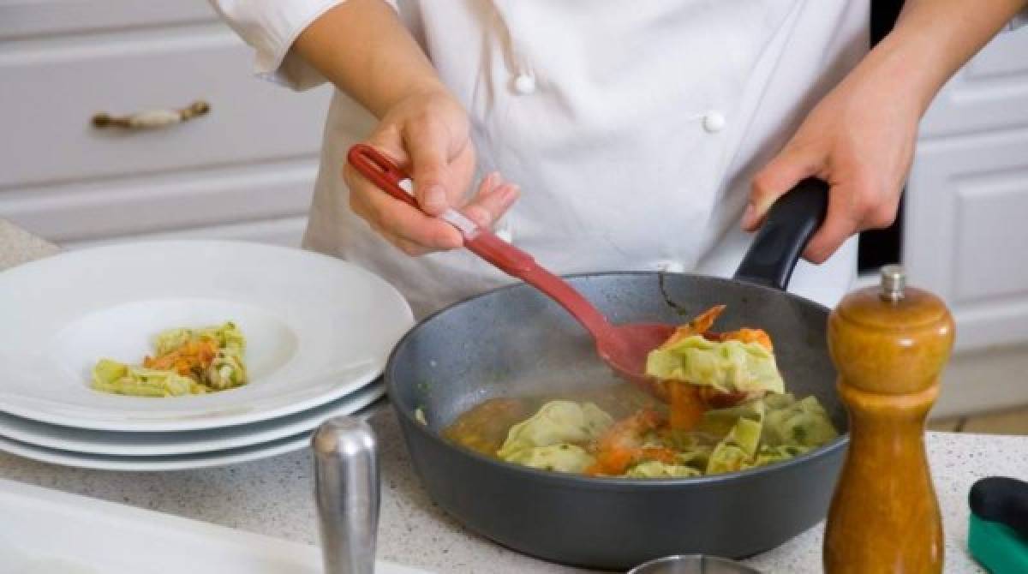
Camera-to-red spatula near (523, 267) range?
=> 4.9 feet
